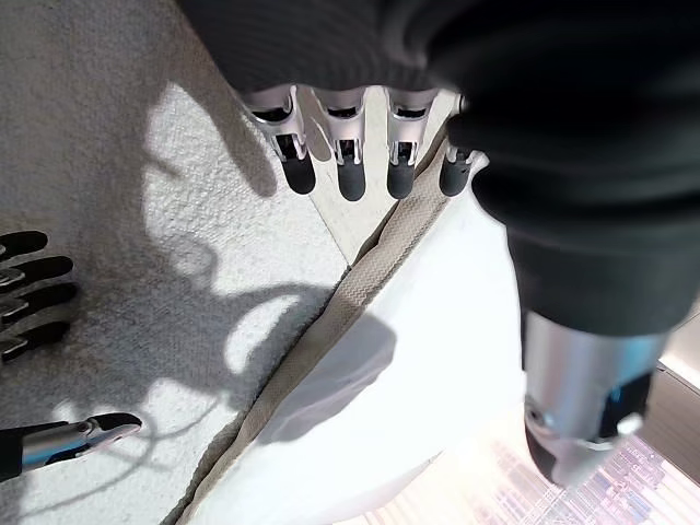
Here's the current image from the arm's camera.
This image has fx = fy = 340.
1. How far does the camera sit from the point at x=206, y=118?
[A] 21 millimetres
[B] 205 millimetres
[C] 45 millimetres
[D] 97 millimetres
B
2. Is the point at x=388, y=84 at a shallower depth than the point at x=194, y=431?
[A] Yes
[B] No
A
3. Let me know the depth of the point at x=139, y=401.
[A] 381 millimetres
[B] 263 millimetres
B
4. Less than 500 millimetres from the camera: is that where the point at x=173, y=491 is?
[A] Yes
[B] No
A
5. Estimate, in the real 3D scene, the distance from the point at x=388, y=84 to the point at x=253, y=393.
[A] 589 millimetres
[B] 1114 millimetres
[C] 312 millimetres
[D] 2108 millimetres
C
